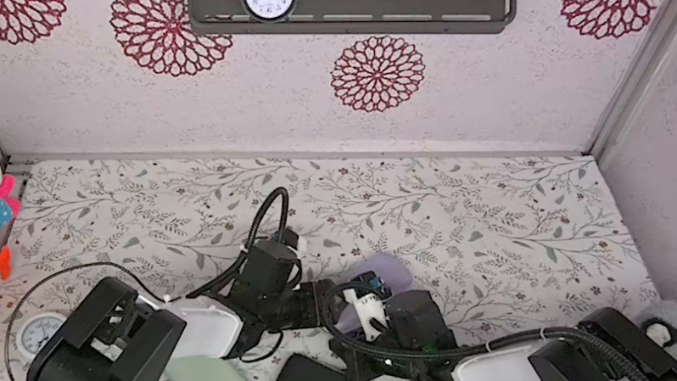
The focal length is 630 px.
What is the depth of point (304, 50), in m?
1.111
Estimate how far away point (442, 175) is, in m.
1.218
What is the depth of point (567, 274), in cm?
107.2
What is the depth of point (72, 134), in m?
1.241
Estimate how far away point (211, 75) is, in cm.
114.6
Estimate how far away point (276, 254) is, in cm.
81.2
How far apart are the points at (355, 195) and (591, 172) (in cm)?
47.1
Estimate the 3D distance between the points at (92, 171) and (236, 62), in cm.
35.1
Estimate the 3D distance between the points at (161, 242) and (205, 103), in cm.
27.8
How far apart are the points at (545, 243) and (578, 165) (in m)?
0.229
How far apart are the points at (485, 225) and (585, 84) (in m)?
0.324
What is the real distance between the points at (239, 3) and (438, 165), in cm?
53.6
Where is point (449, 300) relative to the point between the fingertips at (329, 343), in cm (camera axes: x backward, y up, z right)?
-6.4, 5.7, 20.3
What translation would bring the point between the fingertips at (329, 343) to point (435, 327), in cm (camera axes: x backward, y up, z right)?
19.0, 5.7, 11.4
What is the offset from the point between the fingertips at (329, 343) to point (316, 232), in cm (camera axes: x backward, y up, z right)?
-15.6, 16.8, -0.8
